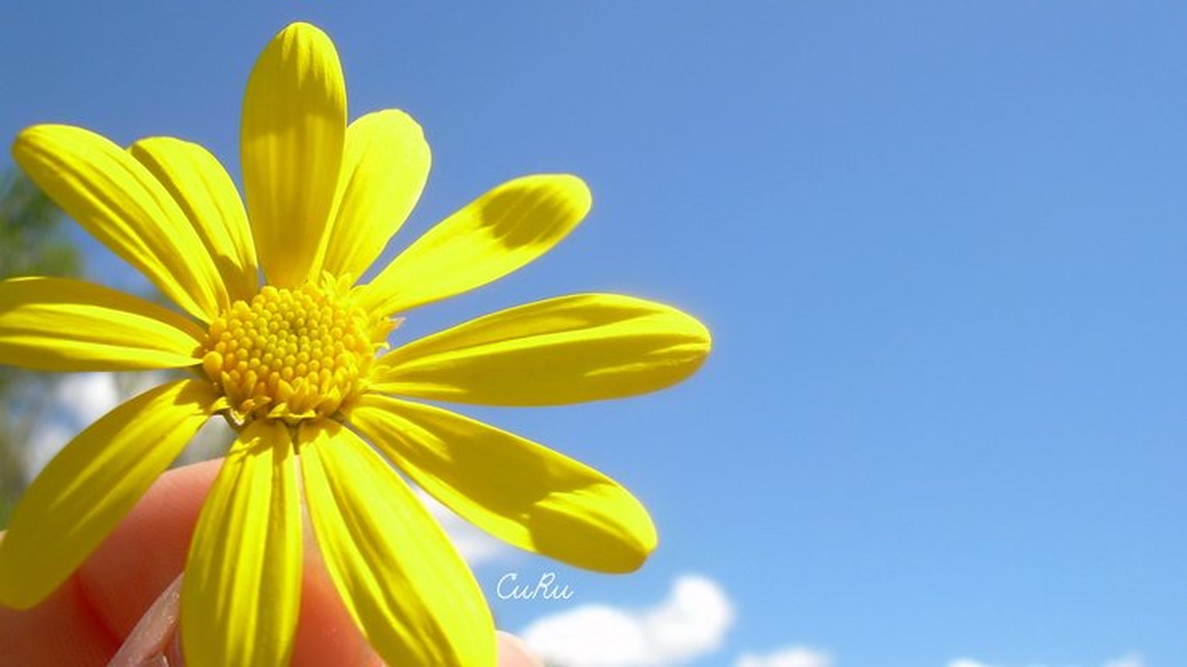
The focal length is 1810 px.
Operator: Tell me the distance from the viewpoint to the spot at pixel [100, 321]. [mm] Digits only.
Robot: 110
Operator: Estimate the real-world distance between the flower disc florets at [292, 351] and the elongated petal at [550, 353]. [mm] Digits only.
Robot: 16
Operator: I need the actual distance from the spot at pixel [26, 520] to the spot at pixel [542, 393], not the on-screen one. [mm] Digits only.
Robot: 32
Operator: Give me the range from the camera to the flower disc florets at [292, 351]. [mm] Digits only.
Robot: 113
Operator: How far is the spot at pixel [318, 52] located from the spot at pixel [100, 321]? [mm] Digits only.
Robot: 23
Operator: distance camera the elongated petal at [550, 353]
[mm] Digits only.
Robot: 114
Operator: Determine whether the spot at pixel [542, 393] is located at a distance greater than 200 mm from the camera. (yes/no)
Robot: No.
